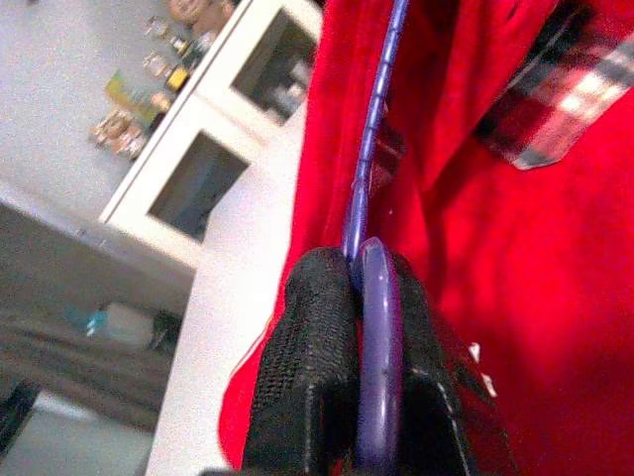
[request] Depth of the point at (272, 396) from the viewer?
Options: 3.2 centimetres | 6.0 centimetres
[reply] 6.0 centimetres
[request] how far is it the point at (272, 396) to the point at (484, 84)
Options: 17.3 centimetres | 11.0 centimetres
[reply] 17.3 centimetres
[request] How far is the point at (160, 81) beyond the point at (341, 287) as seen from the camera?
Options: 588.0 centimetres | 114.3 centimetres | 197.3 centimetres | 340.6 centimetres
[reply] 114.3 centimetres
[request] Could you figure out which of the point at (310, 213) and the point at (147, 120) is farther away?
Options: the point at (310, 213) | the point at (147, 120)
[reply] the point at (147, 120)
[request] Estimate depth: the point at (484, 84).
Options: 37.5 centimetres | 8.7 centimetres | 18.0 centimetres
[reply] 18.0 centimetres
